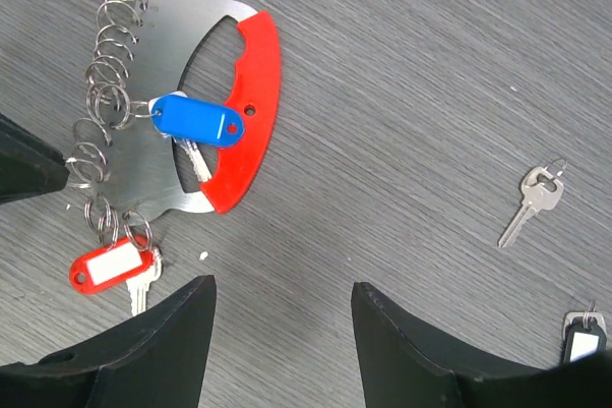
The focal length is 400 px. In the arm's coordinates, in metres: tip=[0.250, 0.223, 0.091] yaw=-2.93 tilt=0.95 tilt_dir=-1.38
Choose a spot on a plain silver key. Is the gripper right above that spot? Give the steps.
Plain silver key: at (532, 198)
Where the gripper would land: (280, 285)
Offset right in the picture ≈ 0.147 m
Offset up in the picture ≈ 0.051 m
Picture right, in the arm's axes = (cos(yaw), sin(yaw)) = (cos(-2.93), sin(-2.93)) = (-0.978, -0.210)
Picture up, in the arm's axes = (-sin(yaw), cos(yaw)) = (0.210, -0.978)
Move = offset right × picture right + offset up × picture up = 0.147 × (-0.978, -0.210) + 0.051 × (0.210, -0.978) = (-0.133, -0.081) m
New position = tip + move = (0.250, 0.223) + (-0.133, -0.081) = (0.117, 0.142) m
Distance to move = √((-0.133)² + (-0.081)²) = 0.156 m
Lined up (within 0.02 m)? 0.156 ≥ 0.02, so no
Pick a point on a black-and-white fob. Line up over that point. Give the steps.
Black-and-white fob: at (584, 342)
Where the gripper would land: (280, 285)
Offset right in the picture ≈ 0.174 m
Offset up in the picture ≈ -0.031 m
Picture right, in the arm's axes = (cos(yaw), sin(yaw)) = (cos(-2.93), sin(-2.93)) = (-0.978, -0.210)
Picture up, in the arm's axes = (-sin(yaw), cos(yaw)) = (0.210, -0.978)
Move = offset right × picture right + offset up × picture up = 0.174 × (-0.978, -0.210) + (-0.031) × (0.210, -0.978) = (-0.177, -0.006) m
New position = tip + move = (0.250, 0.223) + (-0.177, -0.006) = (0.073, 0.217) m
Distance to move = √((-0.177)² + (-0.006)²) = 0.177 m
Lined up before the move (within 0.02 m)? 0.177 ≥ 0.02, so no
